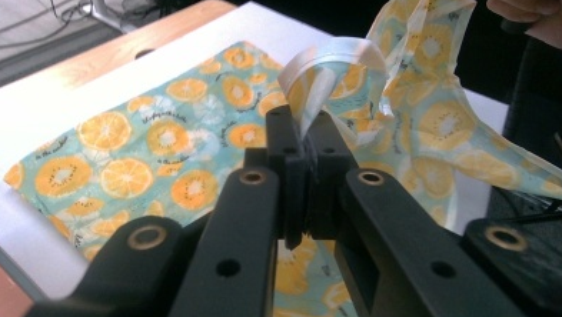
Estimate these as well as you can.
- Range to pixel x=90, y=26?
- About 1.665 metres
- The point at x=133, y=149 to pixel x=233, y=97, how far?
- About 0.145 metres
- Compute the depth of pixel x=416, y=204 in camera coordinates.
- About 0.072 metres
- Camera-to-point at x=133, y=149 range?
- About 0.336 metres
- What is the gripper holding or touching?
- Thin fruit-patterned material
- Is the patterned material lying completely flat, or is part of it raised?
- Part of it is raised and crumpled, while the left side lies fairly flat.
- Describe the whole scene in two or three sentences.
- A black gripper reaches over a white surface where a thin teal sheet printed with orange and yellow fruit slices is spread out. Part of the sheet is lifted and bunched up on the right, with a person's hand partly visible in the top right corner. A wood-coloured surface and some cables can be seen at the upper left.
